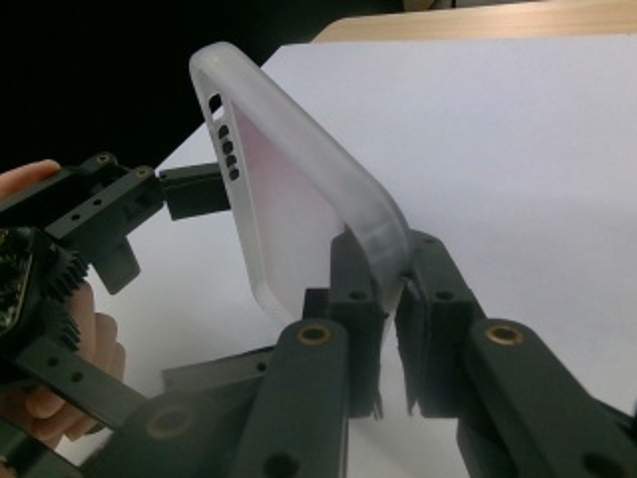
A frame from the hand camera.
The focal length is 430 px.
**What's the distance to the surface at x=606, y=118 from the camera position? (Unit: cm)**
26.4

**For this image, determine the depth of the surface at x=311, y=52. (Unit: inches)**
20.2

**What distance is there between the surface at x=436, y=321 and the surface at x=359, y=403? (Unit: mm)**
22

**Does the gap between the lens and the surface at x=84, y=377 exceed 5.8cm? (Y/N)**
Y

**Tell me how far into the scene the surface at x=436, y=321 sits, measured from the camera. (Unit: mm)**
76

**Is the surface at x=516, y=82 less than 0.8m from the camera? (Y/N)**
Y

